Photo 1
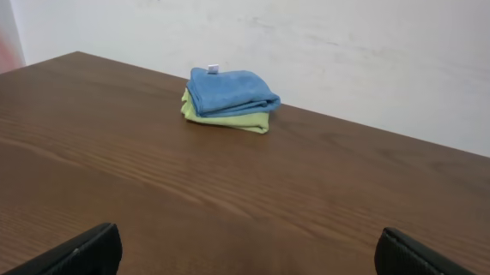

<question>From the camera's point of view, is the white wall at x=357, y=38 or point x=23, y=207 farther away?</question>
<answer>the white wall at x=357, y=38</answer>
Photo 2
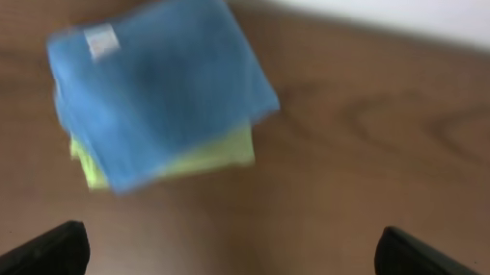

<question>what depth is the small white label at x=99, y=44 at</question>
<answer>8.6 inches</answer>
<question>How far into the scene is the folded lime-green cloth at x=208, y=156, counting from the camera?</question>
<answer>10.7 inches</answer>
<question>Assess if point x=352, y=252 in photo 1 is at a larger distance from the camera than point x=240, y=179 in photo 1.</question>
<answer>nope</answer>
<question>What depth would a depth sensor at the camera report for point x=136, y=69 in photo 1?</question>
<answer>25.2 inches</answer>
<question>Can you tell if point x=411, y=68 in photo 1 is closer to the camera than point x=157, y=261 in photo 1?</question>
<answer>nope</answer>
